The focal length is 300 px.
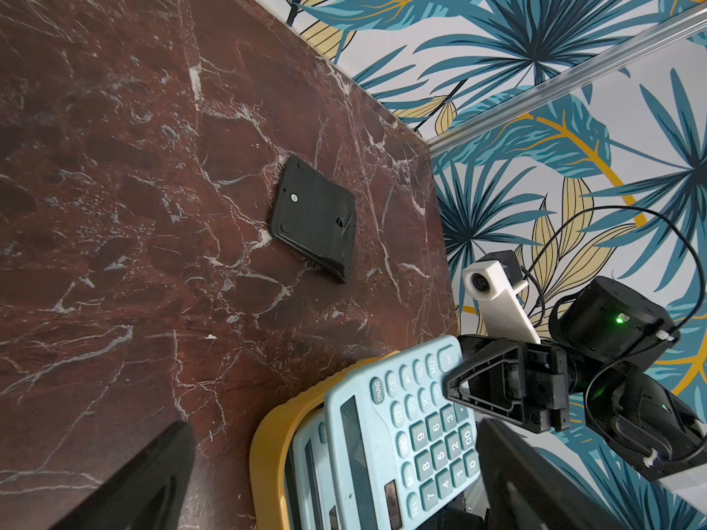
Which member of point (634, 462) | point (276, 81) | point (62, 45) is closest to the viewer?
point (62, 45)

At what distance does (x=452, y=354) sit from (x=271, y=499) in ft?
0.602

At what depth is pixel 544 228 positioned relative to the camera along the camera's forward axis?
724 mm

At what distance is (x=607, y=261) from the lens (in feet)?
2.138

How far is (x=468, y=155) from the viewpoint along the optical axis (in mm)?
843

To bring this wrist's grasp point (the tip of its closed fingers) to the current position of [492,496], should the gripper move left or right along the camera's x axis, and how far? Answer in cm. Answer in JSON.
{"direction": "right", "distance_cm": 4.6}

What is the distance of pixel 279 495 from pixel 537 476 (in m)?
0.218

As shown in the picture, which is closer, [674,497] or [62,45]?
[62,45]

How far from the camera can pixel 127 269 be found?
0.736ft

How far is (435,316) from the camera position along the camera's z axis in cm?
67.0

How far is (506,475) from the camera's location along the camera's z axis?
83 mm

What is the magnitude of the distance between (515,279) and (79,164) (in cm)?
37.9

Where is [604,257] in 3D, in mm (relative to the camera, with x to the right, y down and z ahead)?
(521, -14, 654)

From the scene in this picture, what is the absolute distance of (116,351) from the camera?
0.690 ft

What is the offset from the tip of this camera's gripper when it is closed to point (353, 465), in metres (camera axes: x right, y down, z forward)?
(0.005, 0.070, 0.095)

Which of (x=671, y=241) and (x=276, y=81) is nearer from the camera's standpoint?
(x=276, y=81)

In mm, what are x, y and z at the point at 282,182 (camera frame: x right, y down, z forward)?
(-88, -96, 362)

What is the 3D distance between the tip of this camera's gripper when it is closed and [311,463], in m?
0.196

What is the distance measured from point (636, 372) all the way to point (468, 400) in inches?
6.95

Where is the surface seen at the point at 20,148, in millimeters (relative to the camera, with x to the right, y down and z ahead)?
(-226, -74, 187)

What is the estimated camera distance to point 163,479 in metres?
0.076

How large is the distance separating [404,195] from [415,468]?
0.517 metres

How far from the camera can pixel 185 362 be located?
0.247 metres

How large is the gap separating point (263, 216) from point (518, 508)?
32.0 centimetres

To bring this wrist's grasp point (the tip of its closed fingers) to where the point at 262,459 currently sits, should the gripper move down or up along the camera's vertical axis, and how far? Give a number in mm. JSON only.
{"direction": "down", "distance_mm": 105}

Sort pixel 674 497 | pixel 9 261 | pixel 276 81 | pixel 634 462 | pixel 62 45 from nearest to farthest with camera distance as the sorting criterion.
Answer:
pixel 9 261, pixel 62 45, pixel 634 462, pixel 276 81, pixel 674 497

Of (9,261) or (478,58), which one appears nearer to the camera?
(9,261)
